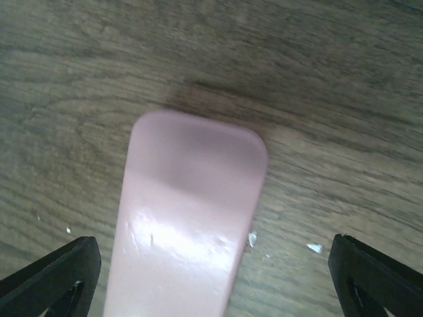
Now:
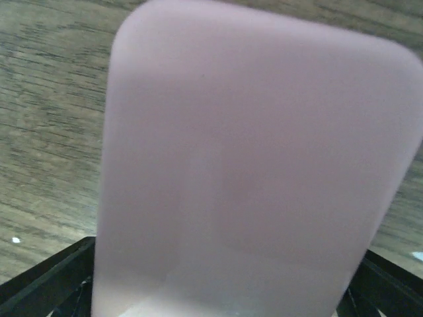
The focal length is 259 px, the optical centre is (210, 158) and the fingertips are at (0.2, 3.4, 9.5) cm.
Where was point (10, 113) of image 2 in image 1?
[76, 154]
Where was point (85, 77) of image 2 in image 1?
[118, 136]
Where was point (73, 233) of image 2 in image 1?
[103, 226]
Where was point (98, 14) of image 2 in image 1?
[128, 105]
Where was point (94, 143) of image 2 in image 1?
[120, 172]
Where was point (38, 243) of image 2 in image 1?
[81, 232]
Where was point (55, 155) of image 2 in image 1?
[98, 178]
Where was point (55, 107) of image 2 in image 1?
[100, 151]
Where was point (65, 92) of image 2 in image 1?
[107, 143]
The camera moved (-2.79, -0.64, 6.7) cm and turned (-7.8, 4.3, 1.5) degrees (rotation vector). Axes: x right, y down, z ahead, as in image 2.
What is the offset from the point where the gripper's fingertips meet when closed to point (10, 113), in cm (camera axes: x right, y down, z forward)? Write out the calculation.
In image 1: (76, 154)
Lens distortion: small
Corrected for the turn = (76, 154) rotated by (7.8, -4.3, -1.5) degrees = (48, 121)
Shift in x = 48 - 10 = 38 px
Pixels from centre = 48 - 210 = -162 px
Depth = (focal length × move right - pixels from centre × move ahead) / shift = (259 × (-2.79) - (-162) × 6.7) / 38 = (-722.61 - (-1085.4)) / 38 = 362.79 / 38 = 9.5 cm
Right of the camera = (x - centre x) × depth / focal length = (10 - 210) × 9.5 / 259 = -7.3 cm
Down from the camera = (y - centre y) × depth / focal length = (113 - 158) × 9.5 / 259 = -1.7 cm
Offset = (right, down, depth) - fingertips = (-7.3, -1.7, 9.5) - (0.2, 3.4, 9.5) = (-7.5, -5.1, 0.0) cm
Between the fingers? no
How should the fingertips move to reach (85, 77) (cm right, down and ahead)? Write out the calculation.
In image 1: (118, 136)
Lens distortion: small
Corrected for the turn = (118, 136) rotated by (7.8, -4.3, -1.5) degrees = (92, 101)
Shift in y = 101 - 77 = 24 px
Pixels from centre = 101 - 158 = -57 px
Depth = (focal length × move down - pixels from centre × move ahead) / shift = (259 × (-0.64) - (-57) × 6.7) / 24 = (-165.76 - (-381.9)) / 24 = 216.14 / 24 = 9.0 cm
Right of the camera = (x - centre x) × depth / focal length = (85 - 210) × 9.0 / 259 = -4.3 cm
Down from the camera = (y - centre y) × depth / focal length = (77 - 158) × 9.0 / 259 = -2.8 cm
Offset = (right, down, depth) - fingertips = (-4.3, -2.8, 9.0) - (0.2, 3.4, 9.5) = (-4.5, -6.2, -0.5) cm
Between the fingers? no
